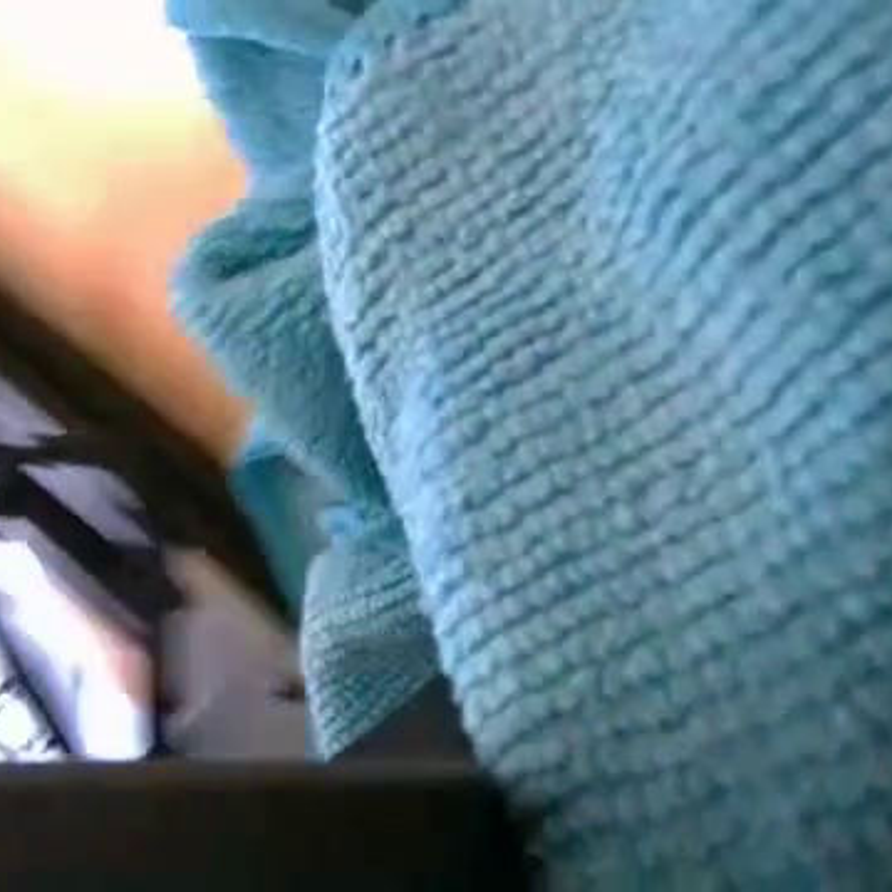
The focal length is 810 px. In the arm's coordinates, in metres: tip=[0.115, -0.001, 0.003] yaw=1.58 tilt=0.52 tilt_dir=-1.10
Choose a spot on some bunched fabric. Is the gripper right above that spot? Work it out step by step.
Bunched fabric: at (491, 647)
Spot straight below the gripper: (671, 519)
Offset right in the picture: about 0.004 m
Offset up in the picture: about 0.029 m, after correcting for the viewing angle (in raw pixels, the point is below the landing spot)
Picture right, in the arm's axes = (cos(yaw), sin(yaw)) = (cos(1.58), sin(1.58)) = (-0.009, 1.000)
Picture up, in the arm's axes = (-sin(yaw), cos(yaw)) = (-1.000, -0.009)
Move = offset right * picture right + offset up * picture up = 0.004 * (-0.009, 1.000) + 0.029 * (-1.000, -0.009) = (-0.029, 0.004) m
Target = tip + move = (0.115, -0.001) + (-0.029, 0.004) = (0.086, 0.003) m
Length of the move = sqrt((-0.029)^2 + 0.004^2) = 0.029 m
Lined up (within 0.02 m)? 0.029 >= 0.02, so no
